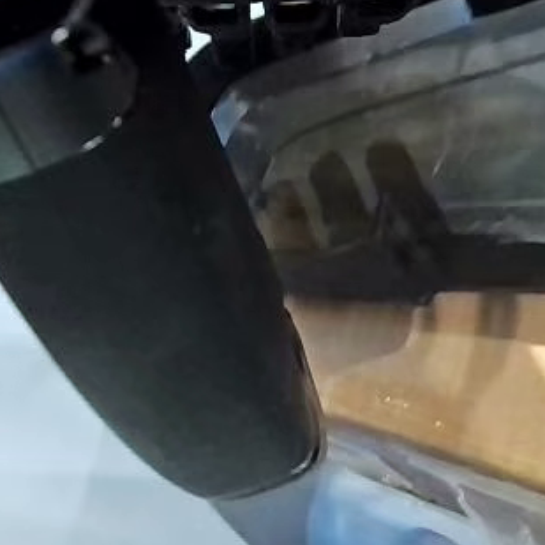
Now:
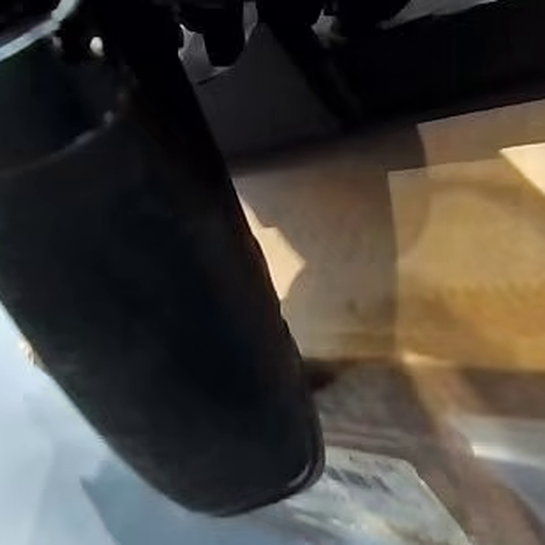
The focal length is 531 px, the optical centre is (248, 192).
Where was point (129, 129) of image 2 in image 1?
on the gripper
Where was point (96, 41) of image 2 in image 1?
on the gripper
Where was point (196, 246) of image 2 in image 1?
on the gripper
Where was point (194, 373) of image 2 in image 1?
on the gripper
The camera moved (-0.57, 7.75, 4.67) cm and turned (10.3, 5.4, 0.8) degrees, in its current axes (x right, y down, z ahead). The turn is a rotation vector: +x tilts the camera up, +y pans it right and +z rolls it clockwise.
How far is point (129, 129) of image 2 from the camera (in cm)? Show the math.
Match in image 1: it moves with the camera, so can't triangulate
Depth by eye ~ 5.8 cm
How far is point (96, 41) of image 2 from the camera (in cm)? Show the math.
Match in image 1: it moves with the camera, so can't triangulate
Depth by eye ~ 5.3 cm
